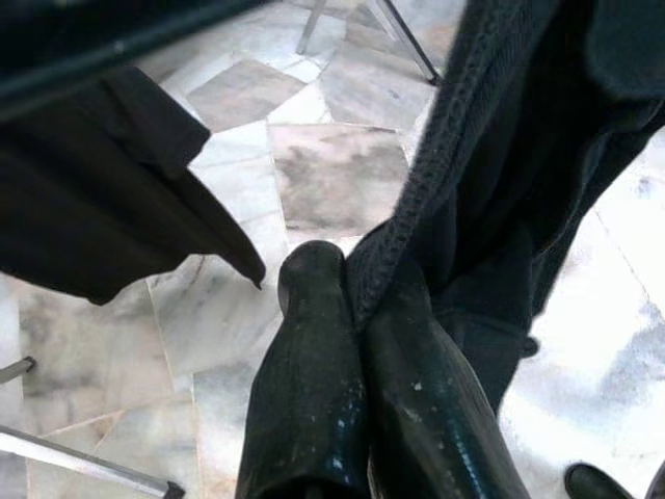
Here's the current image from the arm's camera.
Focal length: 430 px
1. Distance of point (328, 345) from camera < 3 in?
Yes
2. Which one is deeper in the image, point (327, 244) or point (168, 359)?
point (168, 359)
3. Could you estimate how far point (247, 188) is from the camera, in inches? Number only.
40.7
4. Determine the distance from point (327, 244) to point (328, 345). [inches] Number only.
1.4
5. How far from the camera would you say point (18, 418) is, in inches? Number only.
33.7
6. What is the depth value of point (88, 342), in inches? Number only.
35.7
